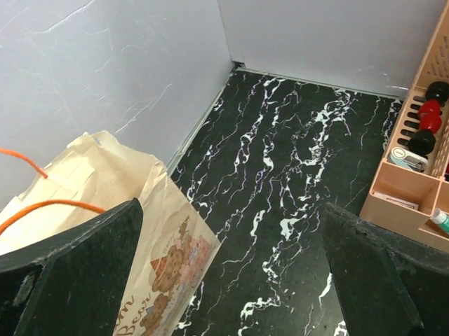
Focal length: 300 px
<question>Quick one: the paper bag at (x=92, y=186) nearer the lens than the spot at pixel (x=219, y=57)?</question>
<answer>Yes.</answer>
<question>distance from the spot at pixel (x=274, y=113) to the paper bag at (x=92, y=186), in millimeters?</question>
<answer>It's about 414 mm.</answer>
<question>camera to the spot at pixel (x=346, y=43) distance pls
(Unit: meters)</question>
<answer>Approximately 0.605 m.</answer>
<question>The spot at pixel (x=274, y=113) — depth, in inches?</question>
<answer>Somewhere near 26.1 in.</answer>
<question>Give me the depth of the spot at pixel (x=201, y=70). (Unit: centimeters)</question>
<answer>Around 68.5 cm.</answer>
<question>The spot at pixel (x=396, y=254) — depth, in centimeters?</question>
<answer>I'd estimate 7.9 cm.</answer>
